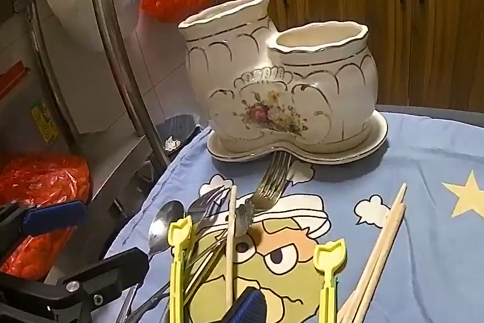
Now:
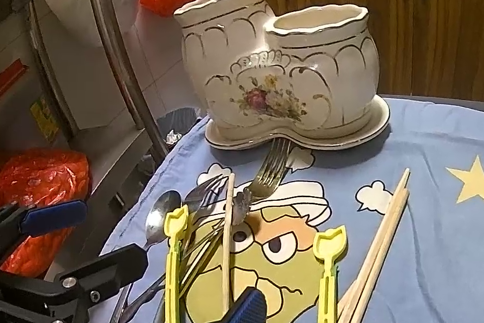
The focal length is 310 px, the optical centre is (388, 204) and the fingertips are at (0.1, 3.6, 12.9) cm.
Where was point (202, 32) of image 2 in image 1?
[206, 46]
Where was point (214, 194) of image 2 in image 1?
[216, 205]
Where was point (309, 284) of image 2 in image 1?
[309, 294]
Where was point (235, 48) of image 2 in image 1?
[239, 63]
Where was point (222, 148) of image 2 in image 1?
[224, 160]
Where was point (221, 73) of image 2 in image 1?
[225, 87]
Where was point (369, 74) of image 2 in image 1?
[369, 91]
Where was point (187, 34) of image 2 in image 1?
[192, 47]
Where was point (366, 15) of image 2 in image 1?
[366, 33]
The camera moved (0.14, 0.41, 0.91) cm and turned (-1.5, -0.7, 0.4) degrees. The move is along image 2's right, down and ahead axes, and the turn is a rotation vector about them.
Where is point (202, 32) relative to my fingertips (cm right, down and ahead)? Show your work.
Match in image 1: (206, 46)
Lens distortion: too large to triangulate
Estimated depth ≈ 17.8 cm
Right of the camera ≈ -14.2 cm
Down from the camera ≈ -13.2 cm
From the fingertips = (right, down, depth) - fingertips = (-14.2, -13.2, 17.8) - (0.1, 3.6, 12.9) = (-14.3, -16.8, 4.9) cm
Between the fingers? no
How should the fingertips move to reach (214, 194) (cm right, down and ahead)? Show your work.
Match in image 1: (216, 205)
Lens distortion: too large to triangulate
Estimated depth ≈ 24.2 cm
Right of the camera ≈ -15.3 cm
Down from the camera ≈ -0.9 cm
From the fingertips = (right, down, depth) - fingertips = (-15.3, -0.9, 24.2) - (0.1, 3.6, 12.9) = (-15.4, -4.5, 11.3) cm
Between the fingers? no
